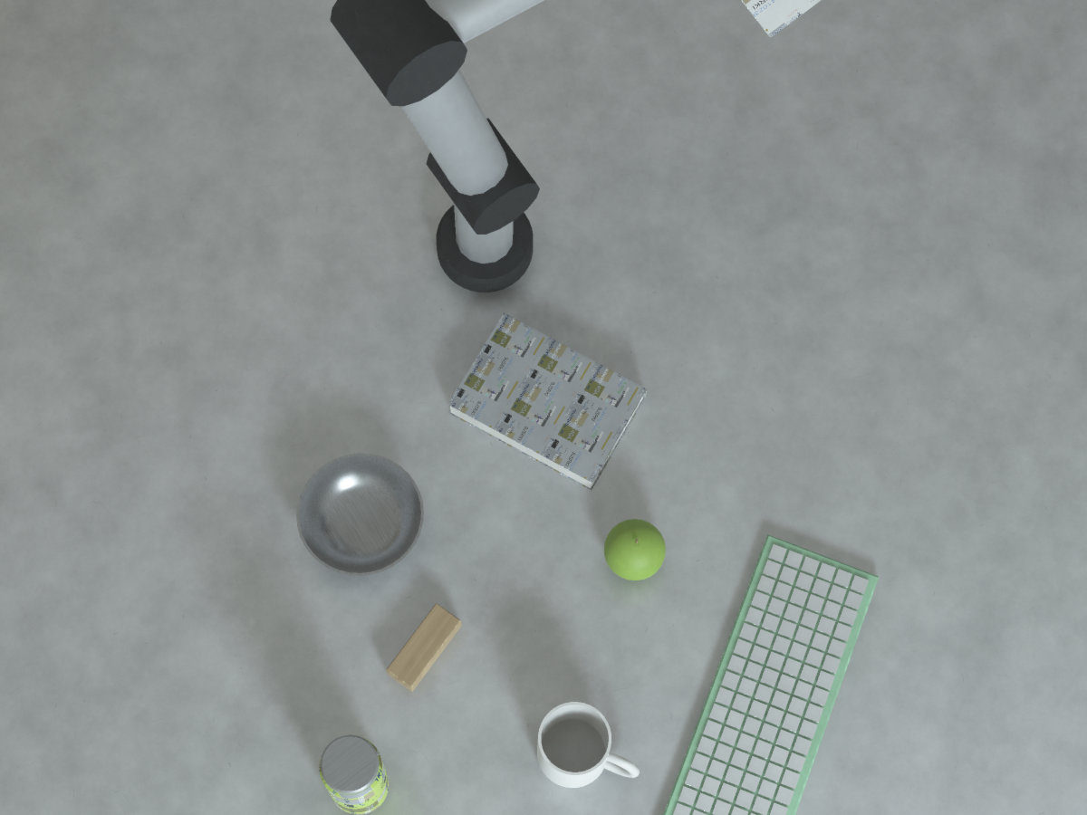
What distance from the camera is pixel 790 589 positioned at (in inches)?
89.75

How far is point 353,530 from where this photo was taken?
2307mm

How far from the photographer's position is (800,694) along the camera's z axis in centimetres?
224.3

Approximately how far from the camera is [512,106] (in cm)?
247.9

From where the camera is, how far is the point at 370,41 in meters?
1.808

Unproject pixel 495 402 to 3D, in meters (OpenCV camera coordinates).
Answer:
(-0.053, -0.006, 2.328)

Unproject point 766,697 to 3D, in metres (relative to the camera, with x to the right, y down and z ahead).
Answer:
(0.240, 0.312, 2.241)

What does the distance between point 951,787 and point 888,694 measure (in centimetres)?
11.8

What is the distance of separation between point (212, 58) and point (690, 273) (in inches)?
24.75

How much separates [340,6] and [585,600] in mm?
764

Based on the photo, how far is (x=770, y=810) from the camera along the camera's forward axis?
220.6cm

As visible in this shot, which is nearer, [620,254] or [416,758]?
[416,758]

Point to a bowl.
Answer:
(360, 514)

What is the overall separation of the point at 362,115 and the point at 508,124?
0.568 feet

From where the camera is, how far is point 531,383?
233.6cm

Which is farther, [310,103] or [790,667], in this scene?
[310,103]

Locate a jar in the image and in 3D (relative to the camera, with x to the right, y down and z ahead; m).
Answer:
[354,774], at (-0.188, 0.366, 2.078)

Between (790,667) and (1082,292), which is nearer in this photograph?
(790,667)

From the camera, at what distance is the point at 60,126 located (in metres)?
2.462
